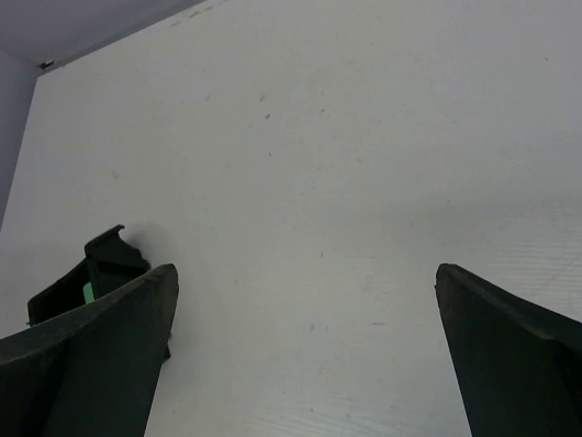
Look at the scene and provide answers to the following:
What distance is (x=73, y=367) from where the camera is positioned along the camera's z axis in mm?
85

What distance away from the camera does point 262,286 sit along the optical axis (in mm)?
421

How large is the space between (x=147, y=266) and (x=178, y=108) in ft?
0.695

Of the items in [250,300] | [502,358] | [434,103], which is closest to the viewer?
[502,358]

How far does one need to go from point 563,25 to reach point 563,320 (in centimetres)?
32.1

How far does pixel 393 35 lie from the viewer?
406mm

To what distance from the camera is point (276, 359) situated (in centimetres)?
39.1

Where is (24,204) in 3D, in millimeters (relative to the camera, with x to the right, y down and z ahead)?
(-460, -24, 764)

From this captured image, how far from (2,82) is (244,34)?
575 mm

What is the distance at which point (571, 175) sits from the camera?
291 millimetres

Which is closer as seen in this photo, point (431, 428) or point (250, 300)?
point (431, 428)

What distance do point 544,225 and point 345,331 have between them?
17.3 centimetres

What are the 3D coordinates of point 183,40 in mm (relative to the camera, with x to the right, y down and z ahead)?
(-151, -253, 613)

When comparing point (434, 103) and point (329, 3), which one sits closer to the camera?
point (434, 103)

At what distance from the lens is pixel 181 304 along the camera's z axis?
0.478 m

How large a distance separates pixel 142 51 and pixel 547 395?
0.719 m

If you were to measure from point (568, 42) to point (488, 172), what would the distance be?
0.115 m

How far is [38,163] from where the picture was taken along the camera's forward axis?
0.775 m

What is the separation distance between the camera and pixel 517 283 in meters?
0.294

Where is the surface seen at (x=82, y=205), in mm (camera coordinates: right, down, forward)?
(-307, -19, 652)

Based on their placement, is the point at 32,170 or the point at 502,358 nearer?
the point at 502,358

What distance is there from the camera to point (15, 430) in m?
0.069

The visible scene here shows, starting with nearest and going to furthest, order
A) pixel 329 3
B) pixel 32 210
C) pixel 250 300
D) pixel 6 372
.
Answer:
pixel 6 372, pixel 250 300, pixel 329 3, pixel 32 210
